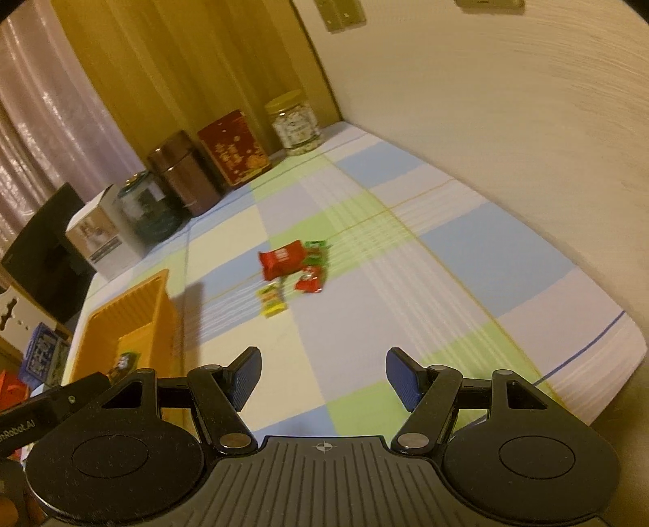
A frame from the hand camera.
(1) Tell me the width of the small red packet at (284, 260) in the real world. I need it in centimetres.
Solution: 3.6 centimetres or so.
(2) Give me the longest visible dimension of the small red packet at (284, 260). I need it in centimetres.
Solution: Around 6.0 centimetres, longest side.
